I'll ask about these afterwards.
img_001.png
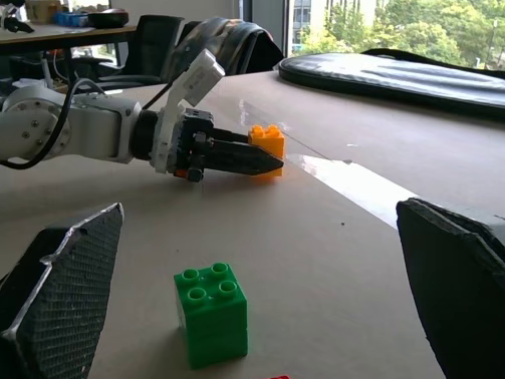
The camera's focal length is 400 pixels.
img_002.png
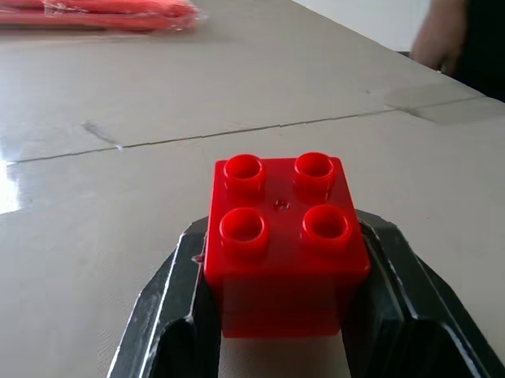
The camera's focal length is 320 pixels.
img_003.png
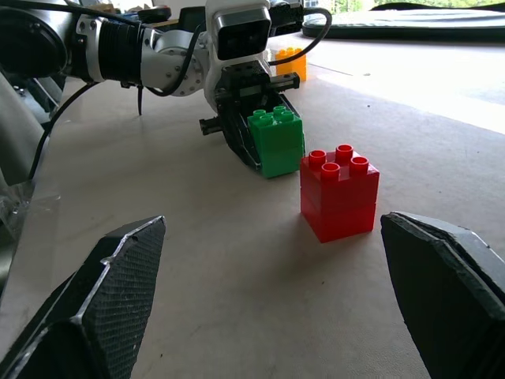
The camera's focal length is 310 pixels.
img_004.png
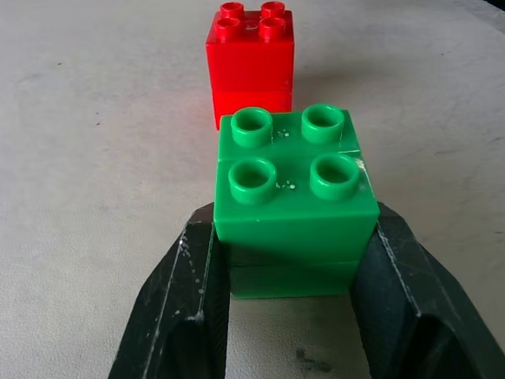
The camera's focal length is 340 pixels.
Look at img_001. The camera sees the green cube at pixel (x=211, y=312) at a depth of 191 millimeters.
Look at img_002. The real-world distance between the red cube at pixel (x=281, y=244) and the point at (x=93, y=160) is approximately 126 millimeters.
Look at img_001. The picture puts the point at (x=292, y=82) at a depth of 723 millimeters.
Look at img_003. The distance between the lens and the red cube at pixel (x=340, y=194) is 157 millimeters.
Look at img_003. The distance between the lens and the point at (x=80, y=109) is 437 millimeters.
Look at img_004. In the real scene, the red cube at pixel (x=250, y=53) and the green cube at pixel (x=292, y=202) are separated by 65 millimeters, point to point.
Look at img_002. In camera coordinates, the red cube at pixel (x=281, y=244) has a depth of 64 millimeters.
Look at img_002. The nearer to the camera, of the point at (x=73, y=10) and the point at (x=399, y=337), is the point at (x=399, y=337).
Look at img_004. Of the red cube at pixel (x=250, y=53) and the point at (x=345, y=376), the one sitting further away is the red cube at pixel (x=250, y=53).
